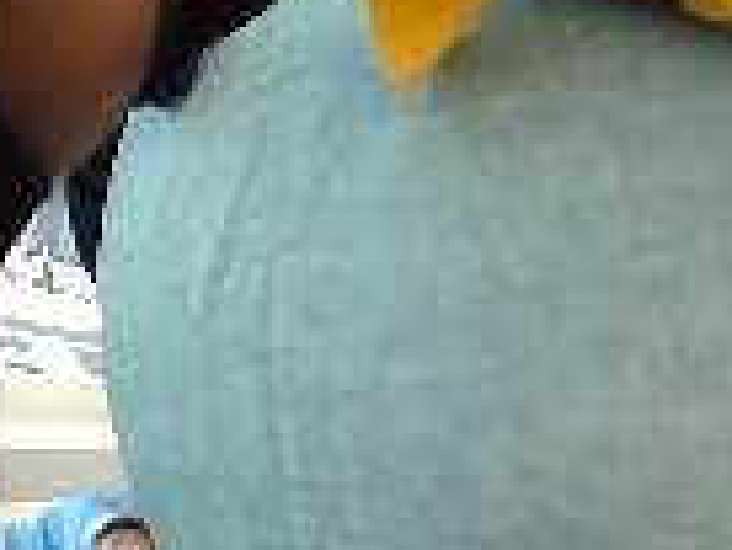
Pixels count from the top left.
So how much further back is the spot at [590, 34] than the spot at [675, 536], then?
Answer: 4.6 cm
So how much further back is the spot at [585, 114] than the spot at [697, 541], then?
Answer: 4.6 cm
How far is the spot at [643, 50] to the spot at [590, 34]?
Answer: 2.1 cm
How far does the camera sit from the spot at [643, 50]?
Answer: 11.3 cm
